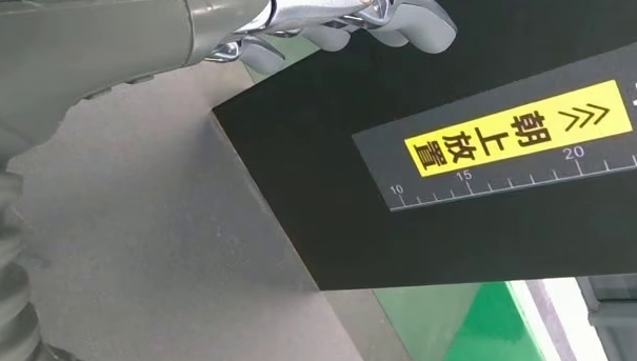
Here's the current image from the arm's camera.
**which is deeper the spot at [383, 55] or the spot at [269, 288]**
spot at [269, 288]

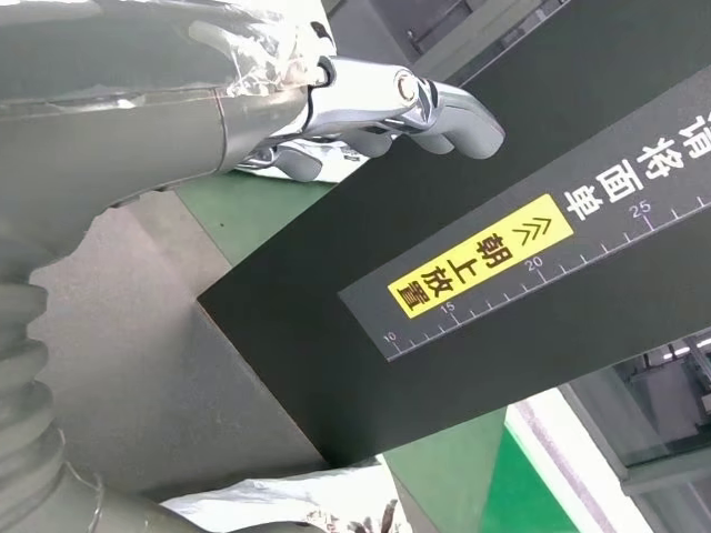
**which is deeper the spot at [141, 337] or the spot at [474, 291]**
spot at [141, 337]

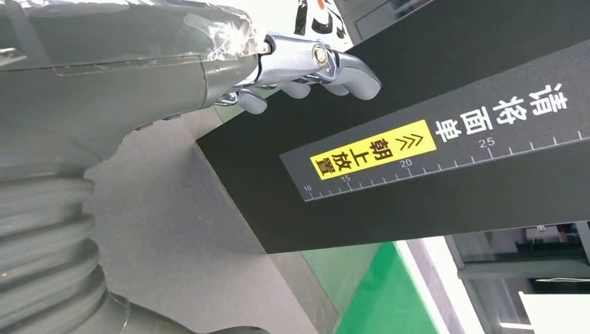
**which is deeper the spot at [517, 31] or the spot at [347, 174]**
spot at [347, 174]

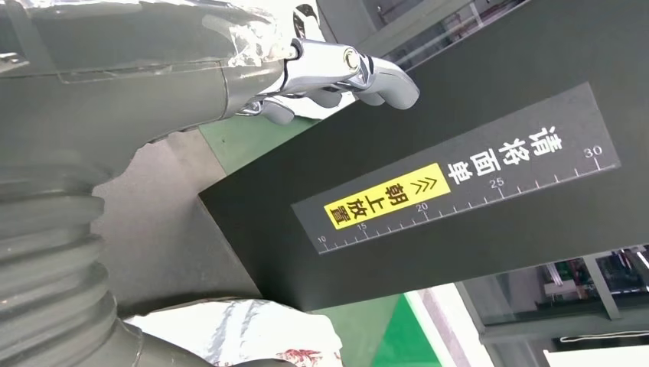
**which is deeper the spot at [618, 80] or the spot at [181, 285]**
spot at [181, 285]

